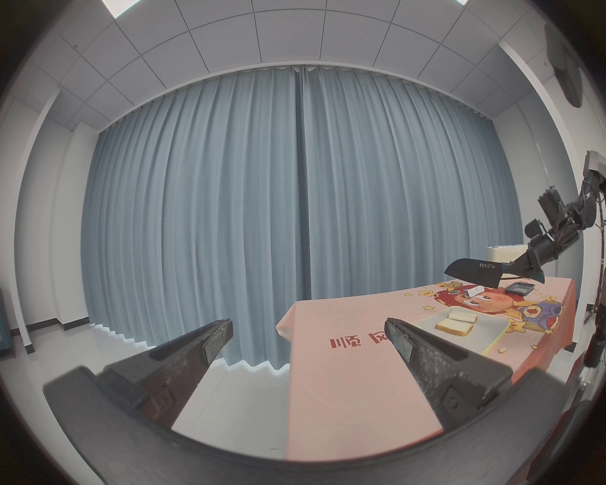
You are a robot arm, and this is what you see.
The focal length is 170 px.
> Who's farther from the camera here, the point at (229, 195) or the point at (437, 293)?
point at (229, 195)
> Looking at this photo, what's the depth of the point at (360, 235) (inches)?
45.1
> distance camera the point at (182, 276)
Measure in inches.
42.9
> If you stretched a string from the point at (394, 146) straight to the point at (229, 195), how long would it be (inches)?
55.1
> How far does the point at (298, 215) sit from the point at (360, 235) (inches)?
18.4
